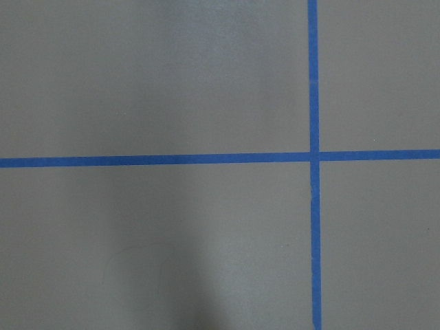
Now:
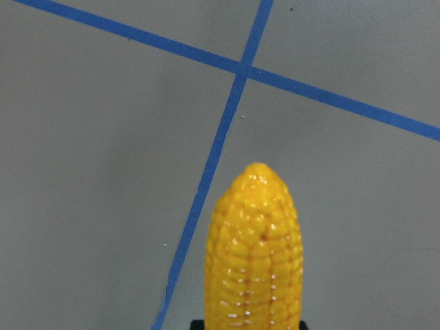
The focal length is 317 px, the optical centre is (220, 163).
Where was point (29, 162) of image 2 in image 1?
out of view
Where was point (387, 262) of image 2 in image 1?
[105, 268]
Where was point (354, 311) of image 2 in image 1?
[98, 318]
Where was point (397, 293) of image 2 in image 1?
[124, 291]
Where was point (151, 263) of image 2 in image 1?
out of view
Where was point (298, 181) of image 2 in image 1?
[10, 231]
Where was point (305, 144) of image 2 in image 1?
[2, 200]
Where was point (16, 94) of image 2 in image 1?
out of view
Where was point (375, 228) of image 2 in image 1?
[83, 245]
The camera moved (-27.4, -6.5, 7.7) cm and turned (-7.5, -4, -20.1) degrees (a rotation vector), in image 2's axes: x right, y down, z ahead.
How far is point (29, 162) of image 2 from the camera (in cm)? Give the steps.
Match in image 1: out of view, so can't triangulate
Depth by eye ≈ 29.7 cm
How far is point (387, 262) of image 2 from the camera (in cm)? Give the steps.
Match in image 1: (105, 268)
Lens distortion: small
With the camera's turn undone = (105, 268) rotated by (7.5, 4, 20.1) degrees = (111, 183)
Disparity in x = 111 - 387 = -276 px
Pixels from centre = 111 - 220 = -109 px
Depth = (focal length * move right - pixels from centre * move ahead) / disparity = (317 * (-27.4) - (-109) * 7.7) / (-276) = (-8685.8 - (-839.3)) / (-276) = -7846.5 / (-276) = 28.4 cm
